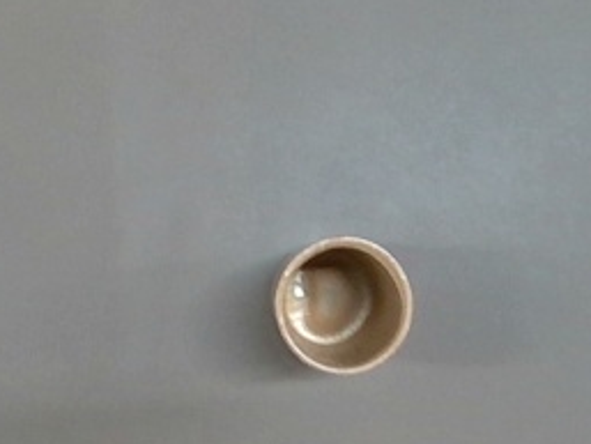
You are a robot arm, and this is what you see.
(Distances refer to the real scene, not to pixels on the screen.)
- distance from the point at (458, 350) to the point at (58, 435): 12.0 inches
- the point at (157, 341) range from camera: 25.6 inches
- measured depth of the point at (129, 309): 25.6 inches
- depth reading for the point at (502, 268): 26.0 inches
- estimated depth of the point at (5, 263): 25.5 inches
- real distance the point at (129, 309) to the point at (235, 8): 9.0 inches
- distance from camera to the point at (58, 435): 25.3 inches
